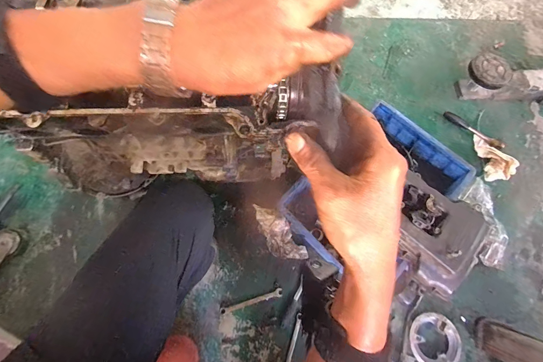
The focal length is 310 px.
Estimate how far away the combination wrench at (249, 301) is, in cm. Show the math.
Edge pixels: (220, 313), (282, 291)
Physical size across the view ≈ 16.4 cm
Size in pixels = sqrt((282 - 220)^2 + (313 - 291)^2) = 66 px
Distance from the camera = focal length * physical size / size in pixels = 310 * 16.4 / 66 = 77.0 cm
